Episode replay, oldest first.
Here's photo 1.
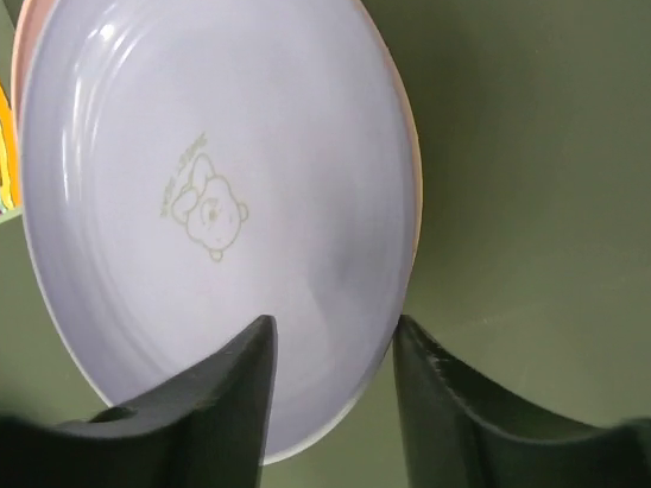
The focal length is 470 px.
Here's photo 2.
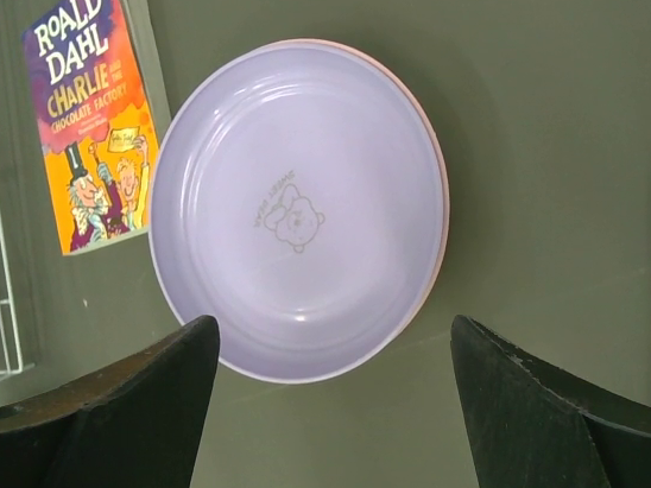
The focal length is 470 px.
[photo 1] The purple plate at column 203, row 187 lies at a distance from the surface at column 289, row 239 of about forty-four millimetres.
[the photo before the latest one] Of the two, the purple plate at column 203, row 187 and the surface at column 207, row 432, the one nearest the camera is the surface at column 207, row 432.
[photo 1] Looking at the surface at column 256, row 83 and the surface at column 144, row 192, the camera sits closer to the surface at column 256, row 83.
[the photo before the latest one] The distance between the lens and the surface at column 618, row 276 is one hundred sixty-two millimetres.
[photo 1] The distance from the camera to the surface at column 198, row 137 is one hundred eighty-nine millimetres.
